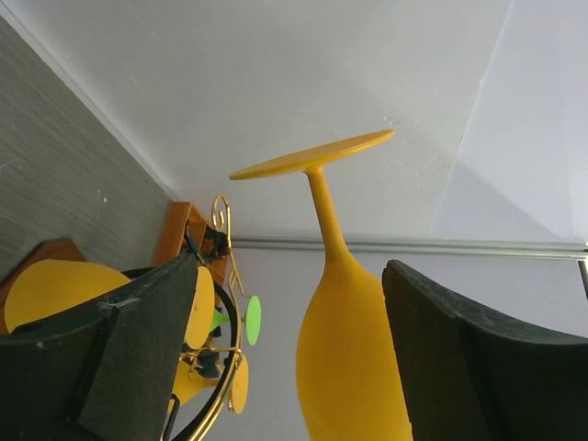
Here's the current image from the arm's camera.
Operator: Which sits in front relative to the camera, the surface at (280, 363) or the surface at (332, 80)?
Robot: the surface at (332, 80)
Operator: So which is further, the surface at (461, 179) or the surface at (173, 288)?
Robot: the surface at (461, 179)
Operator: Camera distance of the surface at (491, 306)?
Robot: 838 mm
